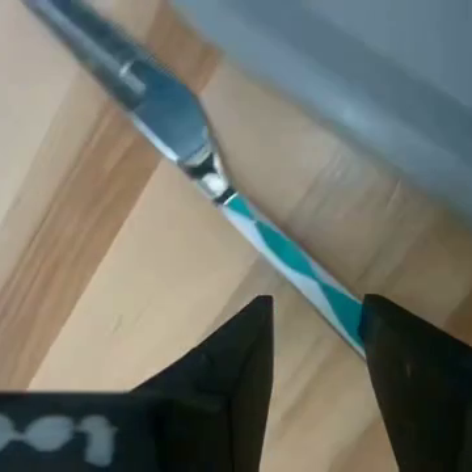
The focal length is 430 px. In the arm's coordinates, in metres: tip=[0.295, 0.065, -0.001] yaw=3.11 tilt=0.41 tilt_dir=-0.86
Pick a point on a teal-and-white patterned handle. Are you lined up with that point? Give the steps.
Teal-and-white patterned handle: pixel (287, 261)
Where the gripper would land: (327, 309)
Gap right in the image ≈ -0.010 m
Gap up in the image ≈ 0.013 m
Image right, in the arm's axes = (cos(yaw), sin(yaw)) = (cos(3.11), sin(3.11)) = (-1.000, 0.032)
Image up, in the arm's axes = (-sin(yaw), cos(yaw)) = (-0.032, -1.000)
Move = gap right · image right + gap up · image up = -0.010 · (-1.000, 0.032) + 0.013 · (-0.032, -1.000) = (0.010, -0.013) m
Target = tip + move = (0.295, 0.065) + (0.010, -0.013) = (0.305, 0.052) m
Length of the move = √(0.010² + (-0.013)²) = 0.016 m
Lined up (within 0.02 m)? 0.016 < 0.02, so yes
